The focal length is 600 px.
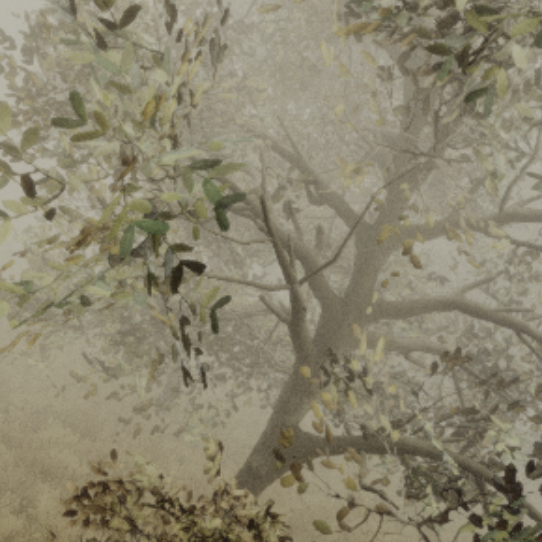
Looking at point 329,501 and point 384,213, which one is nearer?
point 384,213

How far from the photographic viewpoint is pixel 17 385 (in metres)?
14.1

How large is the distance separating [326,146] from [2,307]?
946 cm

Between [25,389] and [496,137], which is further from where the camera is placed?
[25,389]

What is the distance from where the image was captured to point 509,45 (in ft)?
9.22

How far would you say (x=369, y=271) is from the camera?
7943 millimetres

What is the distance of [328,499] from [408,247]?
11709 mm

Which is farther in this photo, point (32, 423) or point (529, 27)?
point (32, 423)

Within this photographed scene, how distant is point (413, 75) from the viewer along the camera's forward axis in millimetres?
4905

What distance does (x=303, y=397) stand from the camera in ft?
26.2

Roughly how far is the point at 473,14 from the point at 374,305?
5.52 m

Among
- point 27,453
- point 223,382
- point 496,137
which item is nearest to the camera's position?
point 496,137

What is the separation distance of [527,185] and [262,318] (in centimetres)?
1881

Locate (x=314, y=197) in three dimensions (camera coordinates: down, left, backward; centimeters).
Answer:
(-112, -69, -867)

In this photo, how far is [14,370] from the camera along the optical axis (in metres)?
14.8

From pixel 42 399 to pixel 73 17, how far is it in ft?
35.9

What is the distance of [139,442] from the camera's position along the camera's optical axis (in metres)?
12.6

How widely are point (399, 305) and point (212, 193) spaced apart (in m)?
5.73

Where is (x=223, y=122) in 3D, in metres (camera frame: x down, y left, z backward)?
(-2.44, 0.71, -9.56)

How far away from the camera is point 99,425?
12564 millimetres

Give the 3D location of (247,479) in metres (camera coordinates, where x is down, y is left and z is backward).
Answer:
(2.53, 0.21, -7.95)

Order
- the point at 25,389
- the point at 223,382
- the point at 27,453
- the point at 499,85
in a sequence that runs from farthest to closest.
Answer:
the point at 25,389 > the point at 223,382 > the point at 27,453 > the point at 499,85

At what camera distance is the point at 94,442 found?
12.9 m
